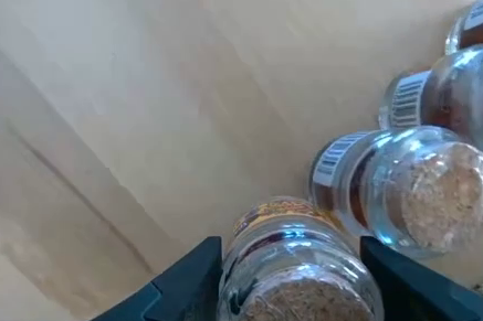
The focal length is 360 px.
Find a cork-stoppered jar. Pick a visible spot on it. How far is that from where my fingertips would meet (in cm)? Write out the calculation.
Where the fingertips would meet: at (292, 251), depth ≈ 10.9 cm
Cork-stoppered jar: at (301, 289), depth ≈ 6.9 cm
Forward = object depth − fingertip depth = 6.9 − 10.9 = -4.0 cm
Right of the fingertips ≈ -0.2 cm
Down from the fingertips ≈ 0.1 cm
Distance = √(forward² + right² + down²) = √((-4.0)² + (-0.2)² + 0.1²) = 4.0 cm
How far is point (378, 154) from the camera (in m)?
0.108
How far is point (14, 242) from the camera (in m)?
0.170
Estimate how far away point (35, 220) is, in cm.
17.1
